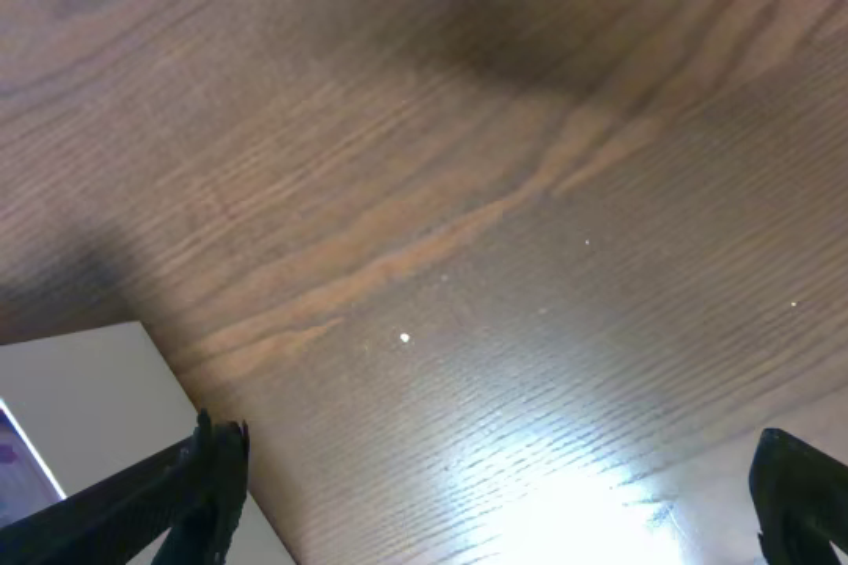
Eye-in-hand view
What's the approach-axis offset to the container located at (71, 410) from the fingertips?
Roughly 11.5cm.

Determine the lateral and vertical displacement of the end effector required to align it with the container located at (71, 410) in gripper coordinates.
19.9cm left, 8.1cm down.

